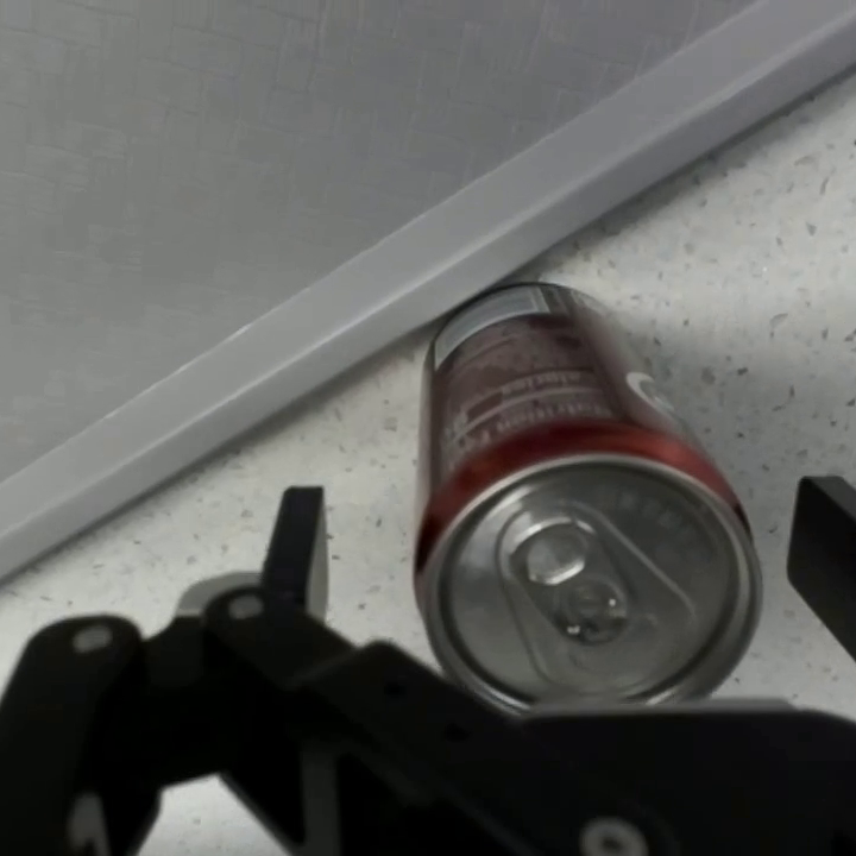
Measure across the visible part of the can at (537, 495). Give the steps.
Physical size ~ 5.0 cm
Edge pixels: (419, 501), (731, 486)
Apparent size = sqrt((731 - 419)**2 + (501 - 486)**2) = 312 px
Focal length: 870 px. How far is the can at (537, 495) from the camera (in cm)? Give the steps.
Depth = focal length * physical size / apparent size = 870 * 5.0 / 312 = 13.9 cm
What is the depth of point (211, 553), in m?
0.259
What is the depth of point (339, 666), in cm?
9.4
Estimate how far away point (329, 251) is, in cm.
21.9
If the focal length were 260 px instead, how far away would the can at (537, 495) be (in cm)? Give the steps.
Depth = focal length * physical size / apparent size = 260 * 5.0 / 312 = 4.2 cm
